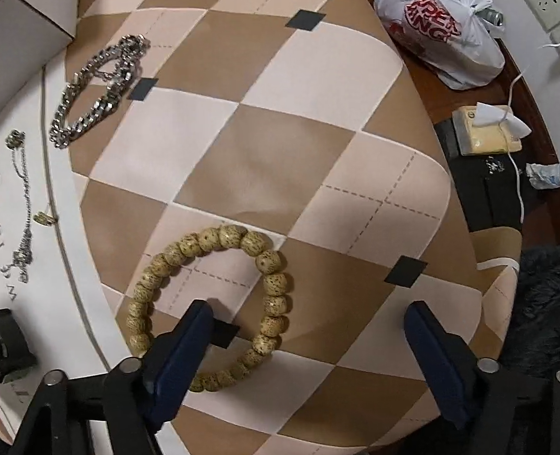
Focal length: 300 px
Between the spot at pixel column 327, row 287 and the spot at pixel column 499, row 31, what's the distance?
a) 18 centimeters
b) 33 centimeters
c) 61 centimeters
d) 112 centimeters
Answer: c
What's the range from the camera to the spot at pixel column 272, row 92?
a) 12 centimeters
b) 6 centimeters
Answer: a
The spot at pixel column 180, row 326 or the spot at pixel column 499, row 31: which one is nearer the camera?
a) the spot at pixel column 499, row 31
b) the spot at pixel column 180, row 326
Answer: b
